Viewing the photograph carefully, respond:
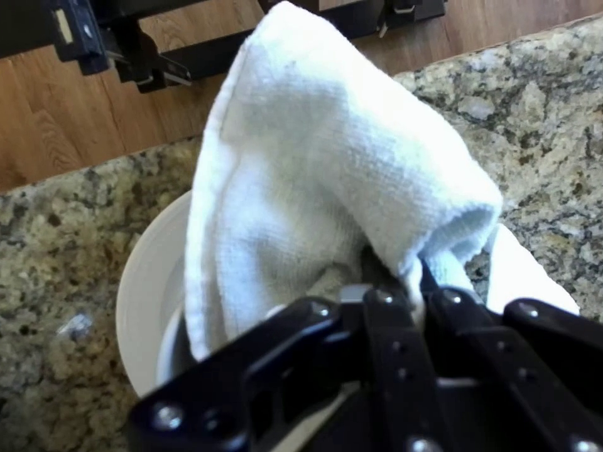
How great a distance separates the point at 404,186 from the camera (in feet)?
0.435

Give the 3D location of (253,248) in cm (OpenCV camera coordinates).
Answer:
(-1.6, 0.8, 15.6)

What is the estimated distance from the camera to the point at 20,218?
0.879 feet

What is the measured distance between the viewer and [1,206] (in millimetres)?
267

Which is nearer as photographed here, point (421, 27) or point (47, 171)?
point (421, 27)

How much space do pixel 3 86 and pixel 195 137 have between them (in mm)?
1130

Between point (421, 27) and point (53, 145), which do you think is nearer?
point (421, 27)

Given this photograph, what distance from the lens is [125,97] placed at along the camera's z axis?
1.121m

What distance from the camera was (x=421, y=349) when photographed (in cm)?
9.7

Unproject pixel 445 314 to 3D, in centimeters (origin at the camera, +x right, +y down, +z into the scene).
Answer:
(3.8, 2.3, 12.0)

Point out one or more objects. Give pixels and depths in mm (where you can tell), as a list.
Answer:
- towel (303, 164)
- plate (149, 301): 257 mm

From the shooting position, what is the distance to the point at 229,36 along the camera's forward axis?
105.4 cm

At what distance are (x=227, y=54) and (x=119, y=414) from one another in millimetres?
903

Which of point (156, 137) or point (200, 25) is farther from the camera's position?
point (156, 137)

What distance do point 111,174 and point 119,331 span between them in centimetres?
8.9

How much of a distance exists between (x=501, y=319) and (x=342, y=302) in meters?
0.042

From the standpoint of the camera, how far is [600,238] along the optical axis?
0.258m

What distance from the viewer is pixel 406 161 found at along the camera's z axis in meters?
0.134
